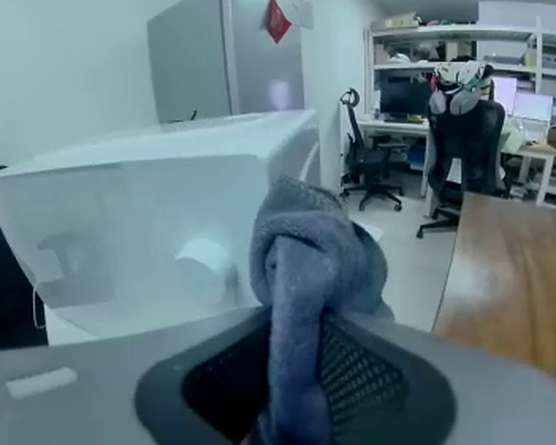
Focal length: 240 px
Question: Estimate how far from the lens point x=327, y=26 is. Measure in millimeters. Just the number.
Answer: 1498

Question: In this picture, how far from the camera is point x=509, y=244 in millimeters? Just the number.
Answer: 396

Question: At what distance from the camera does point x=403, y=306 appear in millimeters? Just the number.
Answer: 1197

